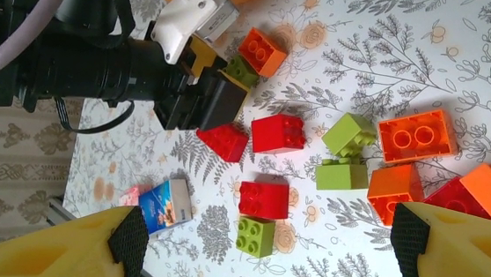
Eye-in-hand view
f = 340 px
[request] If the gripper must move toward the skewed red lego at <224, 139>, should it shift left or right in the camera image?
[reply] left
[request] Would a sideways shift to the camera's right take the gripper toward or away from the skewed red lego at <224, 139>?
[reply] away from
